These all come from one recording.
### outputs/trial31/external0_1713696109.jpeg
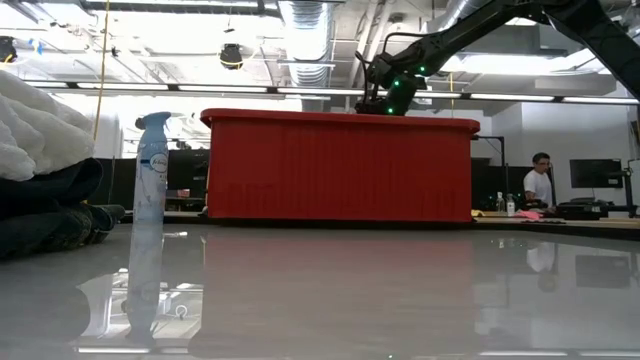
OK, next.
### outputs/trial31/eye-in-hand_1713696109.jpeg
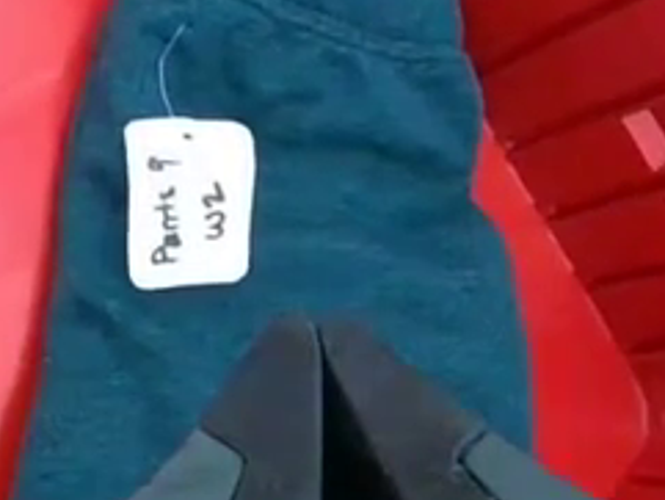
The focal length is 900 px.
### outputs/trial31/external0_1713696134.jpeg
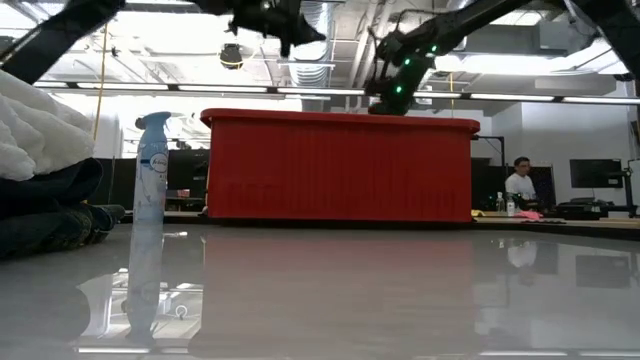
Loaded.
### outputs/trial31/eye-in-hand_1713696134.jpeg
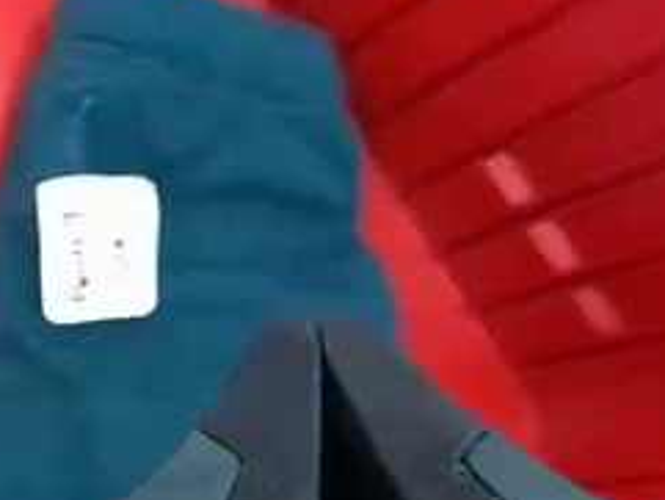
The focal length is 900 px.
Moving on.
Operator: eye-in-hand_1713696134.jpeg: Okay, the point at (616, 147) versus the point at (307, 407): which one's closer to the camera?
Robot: the point at (307, 407)
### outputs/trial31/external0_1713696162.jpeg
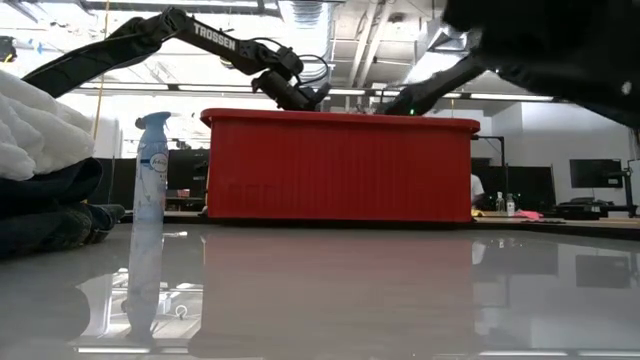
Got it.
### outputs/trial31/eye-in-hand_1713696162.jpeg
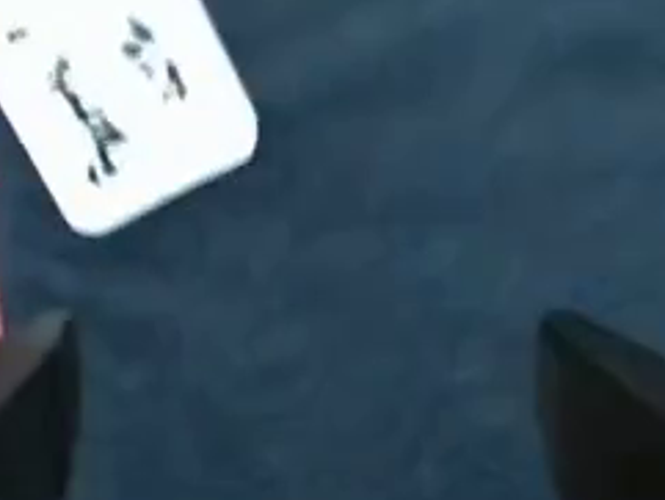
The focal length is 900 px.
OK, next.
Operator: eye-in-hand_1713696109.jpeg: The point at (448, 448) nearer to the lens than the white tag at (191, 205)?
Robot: yes
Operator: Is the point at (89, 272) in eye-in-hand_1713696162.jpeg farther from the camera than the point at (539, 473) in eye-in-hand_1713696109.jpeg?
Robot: yes
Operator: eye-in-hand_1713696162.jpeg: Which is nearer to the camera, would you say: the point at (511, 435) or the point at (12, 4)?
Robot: the point at (12, 4)
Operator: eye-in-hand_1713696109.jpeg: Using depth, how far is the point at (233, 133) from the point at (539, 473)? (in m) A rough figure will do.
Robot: around 0.20 m
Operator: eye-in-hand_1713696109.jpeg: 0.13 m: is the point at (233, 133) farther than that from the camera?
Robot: yes
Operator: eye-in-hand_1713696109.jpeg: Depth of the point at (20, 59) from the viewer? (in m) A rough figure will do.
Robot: around 0.25 m
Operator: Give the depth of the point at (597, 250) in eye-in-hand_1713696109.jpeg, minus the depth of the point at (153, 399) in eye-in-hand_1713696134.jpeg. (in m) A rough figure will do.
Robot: 0.05 m
